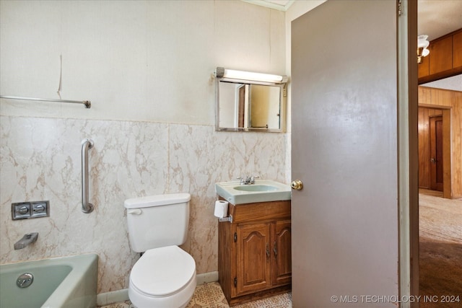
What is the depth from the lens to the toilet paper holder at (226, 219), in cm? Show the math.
Opposite edges: (218, 218), (232, 219)
Actual size across the line of sight ≈ 10.9 cm
Size in the image = sqrt((232 - 218)^2 + (219 - 218)^2) = 14 px
Focal length ≈ 200 px
Distance = focal length * actual size / size in the image = 200 * 10.9 / 14 = 155.7 cm
